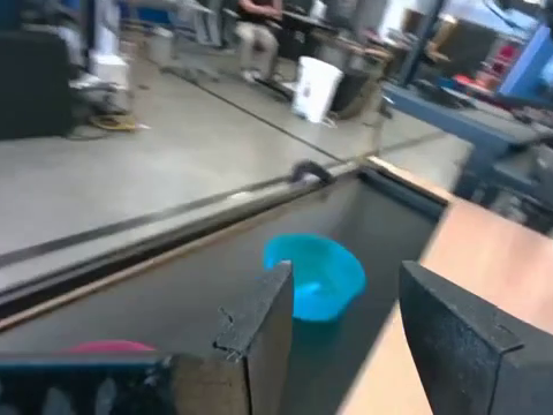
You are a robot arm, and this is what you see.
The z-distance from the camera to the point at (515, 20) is 40.7in.
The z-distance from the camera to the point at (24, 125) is 97.5in.
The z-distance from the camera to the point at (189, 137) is 126.0in.
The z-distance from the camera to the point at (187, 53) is 206.8in.
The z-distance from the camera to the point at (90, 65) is 131.0in.
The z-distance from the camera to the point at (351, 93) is 185.6in.
